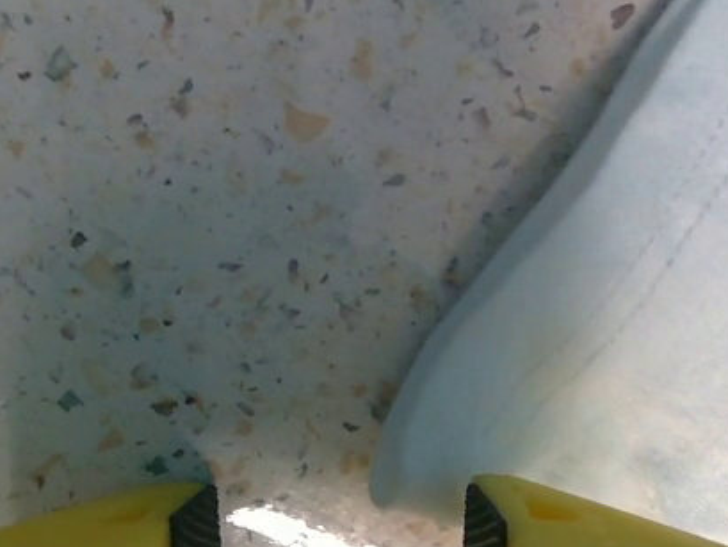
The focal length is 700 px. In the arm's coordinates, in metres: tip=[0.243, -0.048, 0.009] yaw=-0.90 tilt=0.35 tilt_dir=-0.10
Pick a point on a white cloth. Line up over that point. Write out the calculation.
White cloth: at (671, 351)
Where the gripper would land: (331, 500)
Offset right in the image ≈ 0.051 m
Offset up in the image ≈ 0.017 m
Image right, in the arm's axes = (cos(yaw), sin(yaw)) = (cos(-0.90), sin(-0.90)) = (0.622, -0.783)
Image up, in the arm's axes = (-sin(yaw), cos(yaw)) = (0.783, 0.622)
Move = offset right × image right + offset up × image up = 0.051 × (0.622, -0.783) + 0.017 × (0.783, 0.622) = (0.045, -0.029) m
Goal = tip + move = (0.243, -0.048) + (0.045, -0.029) = (0.288, -0.077) m
Length of the move = √(0.045² + (-0.029)²) = 0.054 m
Lined up before moving (within 0.02 m)? 0.054 ≥ 0.02, so no
